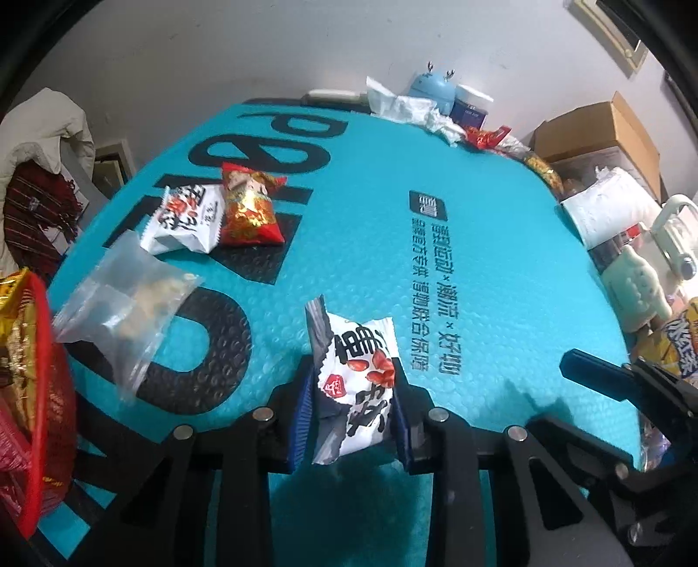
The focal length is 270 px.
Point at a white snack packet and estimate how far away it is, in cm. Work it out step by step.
Pixel: (362, 384)
Endpoints: (313, 382), (394, 378)
Apparent size = √((394 - 313)² + (382 - 378)²) = 81 px
Actual size ≈ 3.2 cm
Depth = focal length × actual size / apparent size = 270 × 3.2 / 81 = 10.7 cm
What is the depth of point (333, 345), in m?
0.10
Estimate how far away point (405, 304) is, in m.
0.17
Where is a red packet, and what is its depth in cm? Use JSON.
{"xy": [249, 214], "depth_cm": 16.3}
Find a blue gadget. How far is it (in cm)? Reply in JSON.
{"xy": [434, 87], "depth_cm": 33.4}
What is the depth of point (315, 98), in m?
0.38
